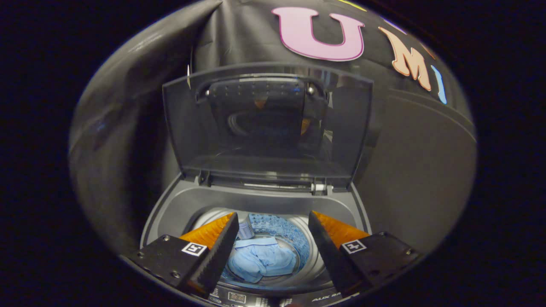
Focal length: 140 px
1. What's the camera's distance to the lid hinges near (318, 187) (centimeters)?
Approx. 22.9 cm.
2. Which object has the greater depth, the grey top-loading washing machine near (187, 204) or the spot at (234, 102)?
The grey top-loading washing machine near (187, 204).
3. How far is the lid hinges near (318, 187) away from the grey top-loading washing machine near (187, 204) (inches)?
Approx. 9.8 in.
